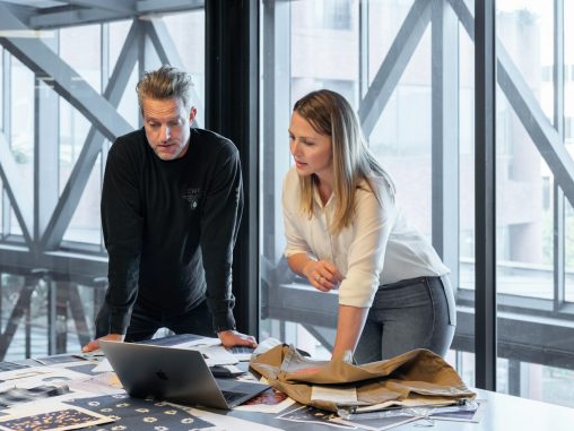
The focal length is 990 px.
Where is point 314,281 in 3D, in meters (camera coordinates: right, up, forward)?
(0.07, -0.18, 2.69)

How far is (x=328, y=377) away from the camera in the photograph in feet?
7.26

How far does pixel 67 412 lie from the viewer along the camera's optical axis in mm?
2107

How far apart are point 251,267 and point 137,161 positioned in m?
1.75

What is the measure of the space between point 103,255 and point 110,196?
1.37m

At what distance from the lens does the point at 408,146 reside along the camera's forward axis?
4.51 m

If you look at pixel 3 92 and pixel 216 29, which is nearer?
pixel 3 92

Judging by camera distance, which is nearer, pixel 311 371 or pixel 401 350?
pixel 311 371

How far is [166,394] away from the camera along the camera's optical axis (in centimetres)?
221

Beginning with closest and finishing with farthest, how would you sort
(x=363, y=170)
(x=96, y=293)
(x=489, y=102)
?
(x=363, y=170) → (x=489, y=102) → (x=96, y=293)

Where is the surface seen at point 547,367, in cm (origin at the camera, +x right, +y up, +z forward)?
(109, -63, 414)

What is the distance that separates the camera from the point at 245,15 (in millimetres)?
4732

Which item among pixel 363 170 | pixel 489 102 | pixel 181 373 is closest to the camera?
pixel 181 373

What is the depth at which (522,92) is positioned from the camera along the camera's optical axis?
4014 millimetres

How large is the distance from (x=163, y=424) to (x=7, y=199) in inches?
86.8

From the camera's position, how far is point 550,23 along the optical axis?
392 cm

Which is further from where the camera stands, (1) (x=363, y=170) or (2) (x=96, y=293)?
(2) (x=96, y=293)

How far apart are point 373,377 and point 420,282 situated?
29.4 inches

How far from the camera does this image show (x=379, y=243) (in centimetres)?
261

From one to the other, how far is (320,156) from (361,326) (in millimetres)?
463

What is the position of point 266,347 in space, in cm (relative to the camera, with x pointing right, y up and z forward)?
(-6, -35, 263)

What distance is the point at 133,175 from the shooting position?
3068mm

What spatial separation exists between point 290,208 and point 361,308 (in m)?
0.42
